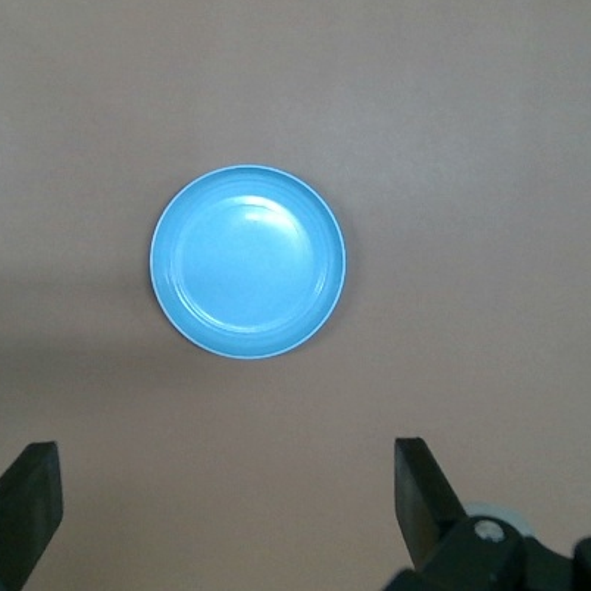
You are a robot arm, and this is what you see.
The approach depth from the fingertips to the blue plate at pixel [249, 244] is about 16.9 inches.
